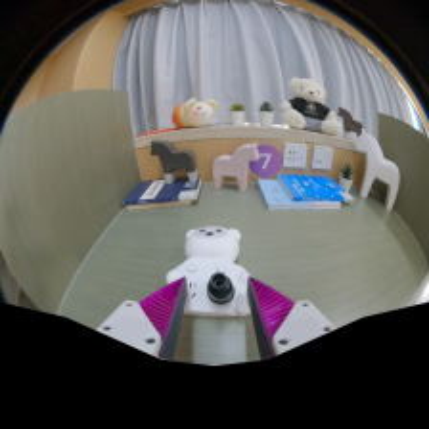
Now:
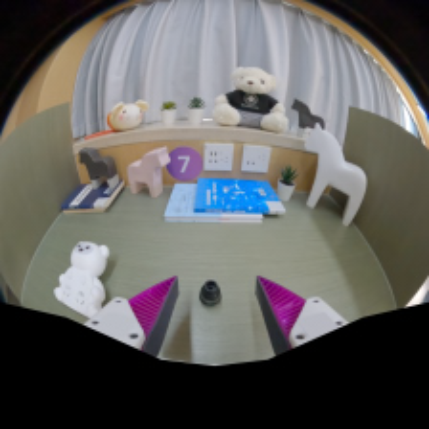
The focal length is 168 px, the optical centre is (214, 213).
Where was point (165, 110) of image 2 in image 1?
[234, 111]
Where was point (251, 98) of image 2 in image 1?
[311, 106]
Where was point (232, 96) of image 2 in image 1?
[295, 103]
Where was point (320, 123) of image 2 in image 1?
[362, 128]
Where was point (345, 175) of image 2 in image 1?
[386, 169]
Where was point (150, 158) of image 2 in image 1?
[244, 151]
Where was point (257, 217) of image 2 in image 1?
[337, 204]
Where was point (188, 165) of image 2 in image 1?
[269, 162]
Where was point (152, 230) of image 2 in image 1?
[260, 218]
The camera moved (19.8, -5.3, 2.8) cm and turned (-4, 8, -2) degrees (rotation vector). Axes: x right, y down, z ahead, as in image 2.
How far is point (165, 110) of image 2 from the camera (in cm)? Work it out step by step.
Match in image 1: (234, 111)
Lens distortion: too large to triangulate
Depth by eye ≈ 50.9 cm
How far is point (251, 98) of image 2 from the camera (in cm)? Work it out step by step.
Match in image 1: (311, 106)
Lens distortion: too large to triangulate
Depth by eye ≈ 44.5 cm
